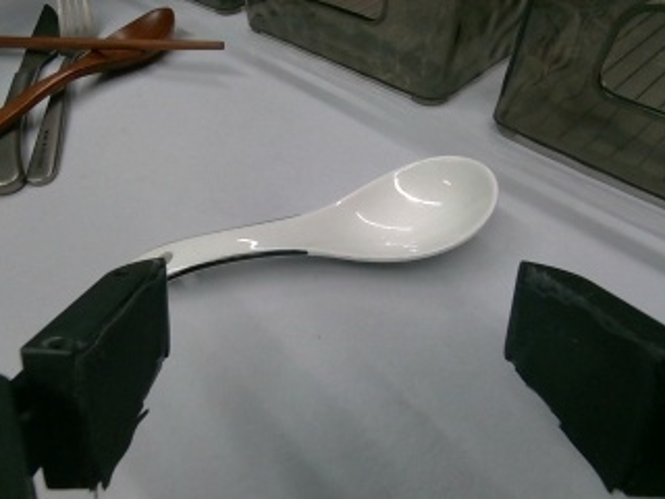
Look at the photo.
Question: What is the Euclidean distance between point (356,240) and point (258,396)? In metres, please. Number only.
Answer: 0.060

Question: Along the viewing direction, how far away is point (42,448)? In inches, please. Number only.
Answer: 2.4

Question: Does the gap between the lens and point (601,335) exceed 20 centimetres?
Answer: nope

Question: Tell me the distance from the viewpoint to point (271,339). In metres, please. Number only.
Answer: 0.143

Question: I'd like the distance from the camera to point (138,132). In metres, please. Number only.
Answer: 0.220

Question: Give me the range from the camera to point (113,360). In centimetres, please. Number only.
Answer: 6.6

